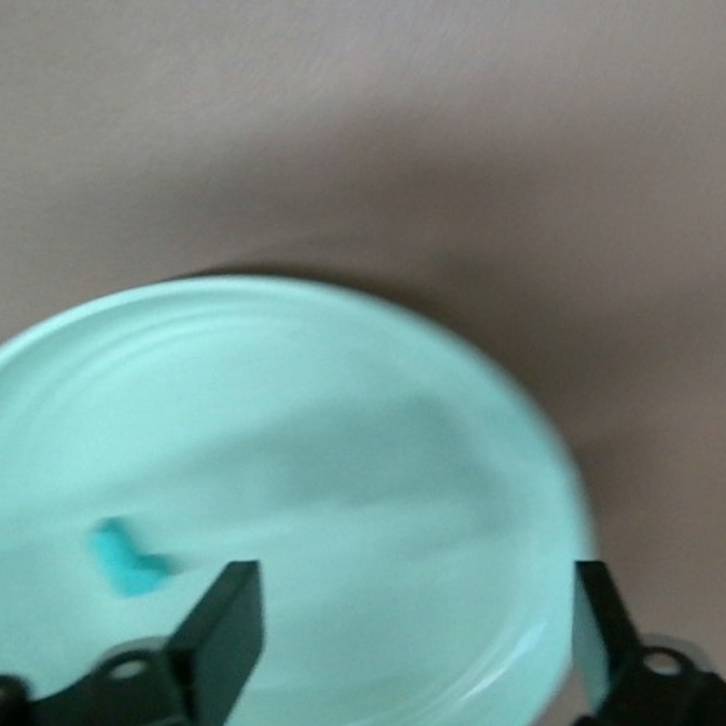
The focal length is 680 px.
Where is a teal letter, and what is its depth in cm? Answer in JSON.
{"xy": [126, 560], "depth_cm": 21.3}
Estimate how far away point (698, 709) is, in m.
0.10
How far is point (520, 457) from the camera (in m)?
0.20
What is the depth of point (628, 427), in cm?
22.2
